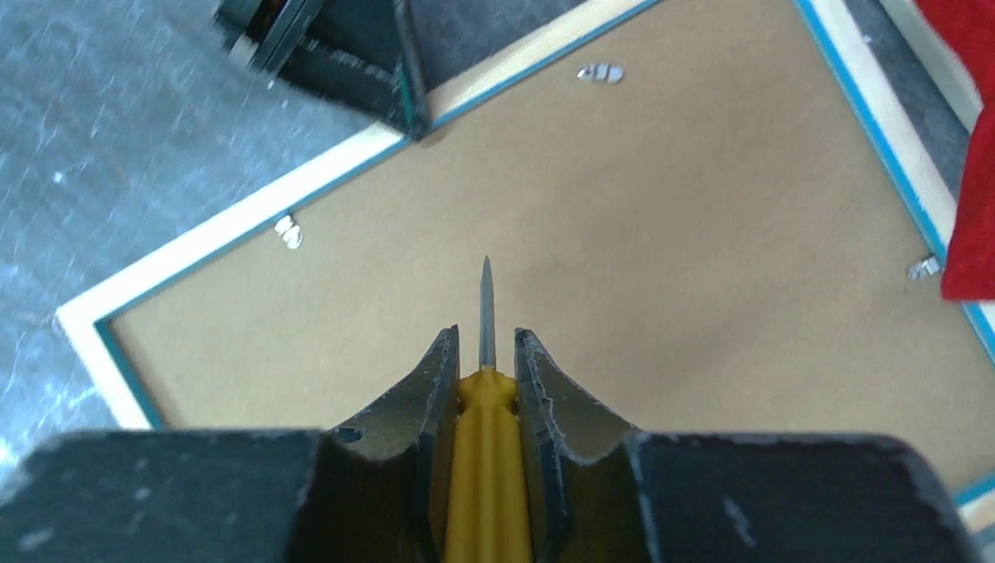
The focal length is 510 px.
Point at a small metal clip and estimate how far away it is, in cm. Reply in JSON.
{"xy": [606, 73], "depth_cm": 26.4}
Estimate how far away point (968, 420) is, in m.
0.270
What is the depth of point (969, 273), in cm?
17.3
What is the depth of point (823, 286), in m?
0.266
